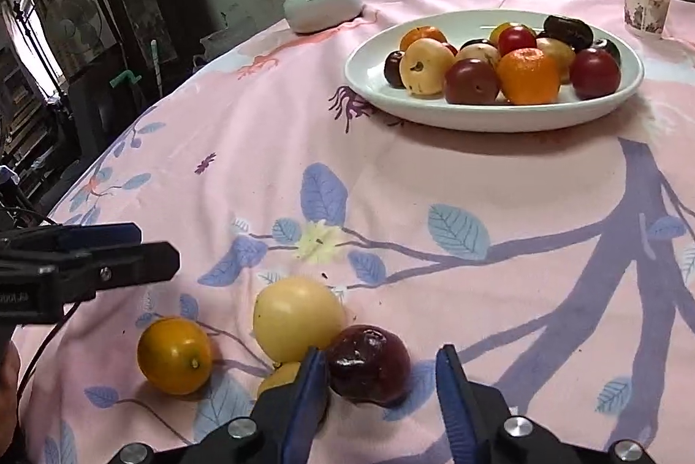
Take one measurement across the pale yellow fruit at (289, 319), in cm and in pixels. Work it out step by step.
Actual span ≈ 3.7 cm
Endpoints: (255, 338), (336, 296)
Span in the image = √((336 - 255)² + (338 - 296)²) = 91 px
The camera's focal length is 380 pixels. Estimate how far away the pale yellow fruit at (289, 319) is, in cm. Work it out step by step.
Depth = focal length × actual span / span in the image = 380 × 3.7 / 91 = 15.5 cm
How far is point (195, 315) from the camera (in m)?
0.192
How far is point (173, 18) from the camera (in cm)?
123.4
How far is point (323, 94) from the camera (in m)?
0.343
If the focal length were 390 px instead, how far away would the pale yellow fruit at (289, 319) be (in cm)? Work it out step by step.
Depth = focal length × actual span / span in the image = 390 × 3.7 / 91 = 15.9 cm
